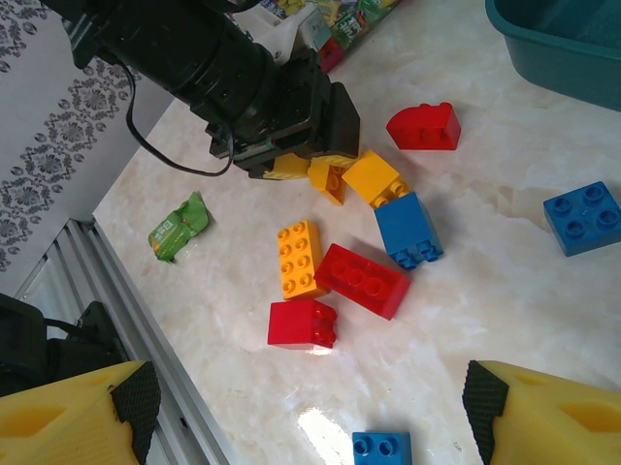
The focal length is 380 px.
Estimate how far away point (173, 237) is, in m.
0.419
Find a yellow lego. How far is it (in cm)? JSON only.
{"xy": [299, 259], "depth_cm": 31.0}
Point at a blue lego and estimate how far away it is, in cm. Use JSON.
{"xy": [408, 230], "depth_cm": 25.6}
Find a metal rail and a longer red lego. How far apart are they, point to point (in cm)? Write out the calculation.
Metal rail: pixel (134, 312), depth ≈ 44.5 cm
Longer red lego: pixel (361, 280), depth ≈ 27.1 cm
Gap in the image plane ≈ 24.9 cm
Depth gap = 44.5 - 27.1 = 17.4 cm
Distance = sqrt(gap in the image plane^2 + depth gap^2) = sqrt(24.9^2 + 17.4^2) = 30.4 cm
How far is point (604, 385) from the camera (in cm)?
19.8
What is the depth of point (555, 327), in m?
0.218
